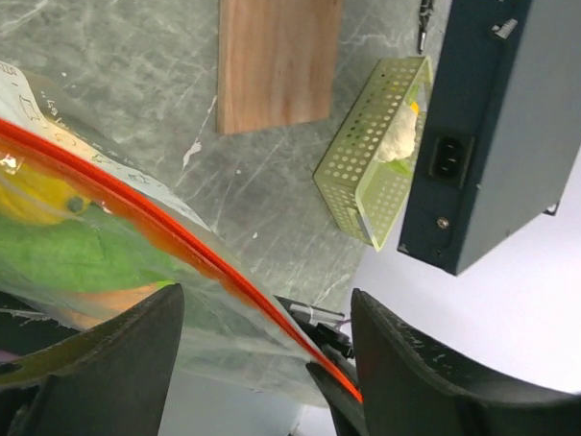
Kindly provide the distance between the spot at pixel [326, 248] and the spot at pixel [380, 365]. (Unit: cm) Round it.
They're about 71 cm apart.
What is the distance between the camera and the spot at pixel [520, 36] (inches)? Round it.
Looks like 8 in.
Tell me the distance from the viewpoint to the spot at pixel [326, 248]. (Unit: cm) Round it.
The spot at pixel [326, 248] sits about 81 cm away.
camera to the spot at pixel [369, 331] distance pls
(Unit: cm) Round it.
I'd say 11 cm.
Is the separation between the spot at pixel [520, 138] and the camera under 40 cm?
Yes
